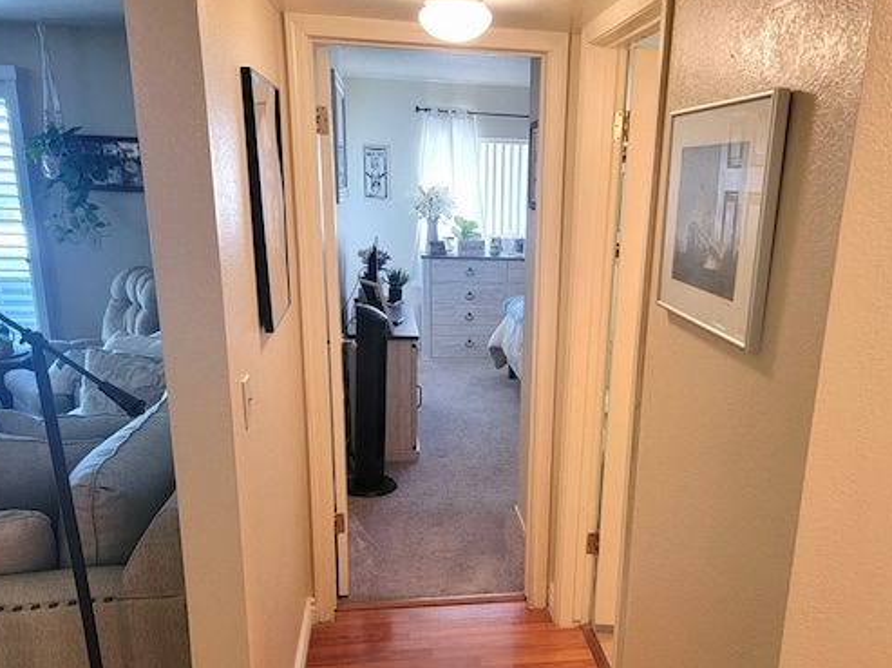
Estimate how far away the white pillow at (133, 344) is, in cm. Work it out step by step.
Edges: (104, 343), (163, 353)
Physical span ≈ 27.7 cm
Span in the image = √((163 - 104)² + (353 - 343)²) = 60 px
Focal length ≈ 750 px
Depth = focal length × physical span / span in the image = 750 × 27.7 / 60 = 346.2 cm
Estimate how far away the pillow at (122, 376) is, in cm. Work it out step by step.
Edges: (81, 385), (165, 385)
Physical span ≈ 32.9 cm
Span in the image = 165 - 81 = 84 px
Depth = focal length × physical span / span in the image = 750 × 32.9 / 84 = 293.8 cm
